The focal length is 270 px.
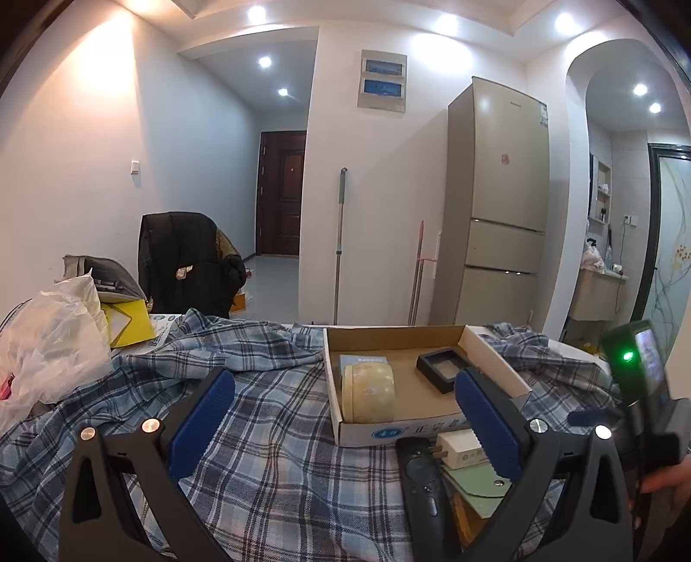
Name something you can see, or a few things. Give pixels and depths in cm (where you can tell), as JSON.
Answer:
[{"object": "fridge", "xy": [497, 203], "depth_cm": 116.0}, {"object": "white plastic bag", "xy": [52, 342]}, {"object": "black jacket", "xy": [186, 260], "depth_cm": 124.7}, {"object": "tray", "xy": [385, 432], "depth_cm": 22.4}, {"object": "black remote", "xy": [421, 476], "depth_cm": 18.6}]

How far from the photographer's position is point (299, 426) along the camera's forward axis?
0.253 m

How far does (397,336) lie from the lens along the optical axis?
40.1 centimetres

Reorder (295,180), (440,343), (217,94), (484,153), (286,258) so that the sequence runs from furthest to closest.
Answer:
(286,258)
(295,180)
(217,94)
(484,153)
(440,343)

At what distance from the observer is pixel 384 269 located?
1773mm

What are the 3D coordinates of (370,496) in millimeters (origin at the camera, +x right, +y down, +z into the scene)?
(21, 174, 175)

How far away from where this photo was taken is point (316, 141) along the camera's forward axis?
5.036 feet

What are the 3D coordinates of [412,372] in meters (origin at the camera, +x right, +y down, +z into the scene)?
(0.094, 0.114, 0.355)

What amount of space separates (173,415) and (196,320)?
38.6 centimetres

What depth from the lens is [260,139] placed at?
12.478 ft

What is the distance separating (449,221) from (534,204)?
1.835ft

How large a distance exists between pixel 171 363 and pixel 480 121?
1.526m

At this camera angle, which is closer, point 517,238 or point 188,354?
point 188,354

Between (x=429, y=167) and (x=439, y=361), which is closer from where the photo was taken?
(x=439, y=361)

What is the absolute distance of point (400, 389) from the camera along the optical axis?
1.050 feet

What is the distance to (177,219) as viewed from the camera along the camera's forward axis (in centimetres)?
120.6

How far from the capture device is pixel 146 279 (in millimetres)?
1164

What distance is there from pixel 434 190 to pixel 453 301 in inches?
29.44
